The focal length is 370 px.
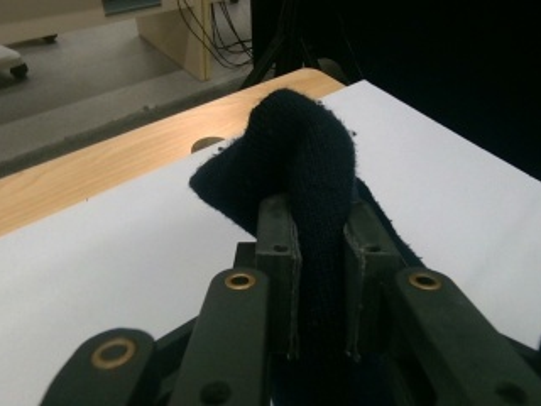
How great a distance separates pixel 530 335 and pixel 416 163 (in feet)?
0.651

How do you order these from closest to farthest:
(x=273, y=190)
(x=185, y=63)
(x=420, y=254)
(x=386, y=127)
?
(x=273, y=190), (x=420, y=254), (x=386, y=127), (x=185, y=63)

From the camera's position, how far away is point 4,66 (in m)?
1.467

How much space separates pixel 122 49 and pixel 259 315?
202.2 cm

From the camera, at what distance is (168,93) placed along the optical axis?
5.136 feet

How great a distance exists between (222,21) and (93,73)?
622mm

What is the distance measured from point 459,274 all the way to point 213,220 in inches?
8.48

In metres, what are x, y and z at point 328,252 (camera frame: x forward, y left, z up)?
(0.089, -0.014, -0.012)

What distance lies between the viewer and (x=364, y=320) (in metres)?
0.079

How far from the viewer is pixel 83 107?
4.746 feet

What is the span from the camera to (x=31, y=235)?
30.1cm

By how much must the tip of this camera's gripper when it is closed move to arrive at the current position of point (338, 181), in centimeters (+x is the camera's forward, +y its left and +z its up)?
(-1.8, -0.7, 1.3)

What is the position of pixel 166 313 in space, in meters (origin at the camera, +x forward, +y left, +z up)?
(0.266, 0.075, -0.080)

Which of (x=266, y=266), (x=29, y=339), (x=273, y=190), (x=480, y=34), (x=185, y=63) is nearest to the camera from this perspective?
(x=266, y=266)

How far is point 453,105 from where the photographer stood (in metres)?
0.989

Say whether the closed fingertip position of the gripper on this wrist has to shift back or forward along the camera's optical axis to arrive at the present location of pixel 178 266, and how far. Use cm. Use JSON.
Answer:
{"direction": "forward", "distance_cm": 18.0}

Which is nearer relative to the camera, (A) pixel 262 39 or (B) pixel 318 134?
(B) pixel 318 134

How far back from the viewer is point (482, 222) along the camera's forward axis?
0.351 meters

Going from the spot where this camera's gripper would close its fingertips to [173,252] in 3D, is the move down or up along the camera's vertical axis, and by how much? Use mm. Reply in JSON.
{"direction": "down", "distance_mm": 33}

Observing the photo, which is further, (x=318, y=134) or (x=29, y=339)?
(x=29, y=339)

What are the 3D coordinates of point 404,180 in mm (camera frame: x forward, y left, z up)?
(384, -142, 24)

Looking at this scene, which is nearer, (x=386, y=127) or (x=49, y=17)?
(x=386, y=127)

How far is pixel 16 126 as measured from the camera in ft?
4.392

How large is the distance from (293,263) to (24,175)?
0.393m

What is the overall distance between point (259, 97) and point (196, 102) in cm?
110.5

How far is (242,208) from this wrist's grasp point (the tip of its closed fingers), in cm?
2.4

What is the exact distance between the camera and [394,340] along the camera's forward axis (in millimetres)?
73
